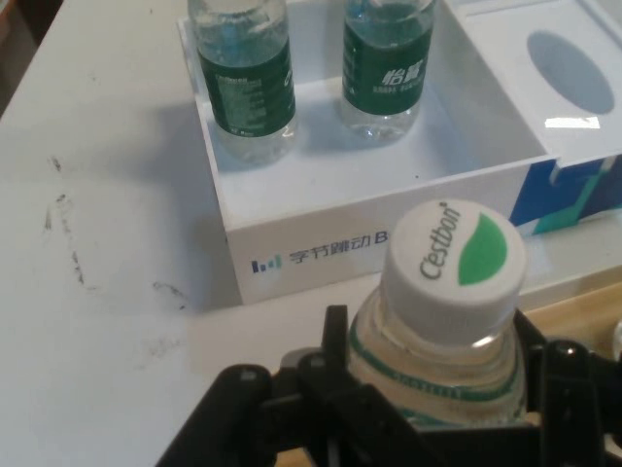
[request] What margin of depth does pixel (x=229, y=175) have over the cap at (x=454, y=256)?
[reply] 288 mm
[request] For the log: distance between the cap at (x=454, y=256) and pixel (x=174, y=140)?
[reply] 353 mm
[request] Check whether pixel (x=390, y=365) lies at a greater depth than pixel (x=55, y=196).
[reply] No
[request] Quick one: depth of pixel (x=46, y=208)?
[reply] 418 mm
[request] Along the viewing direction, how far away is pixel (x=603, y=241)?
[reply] 393 mm
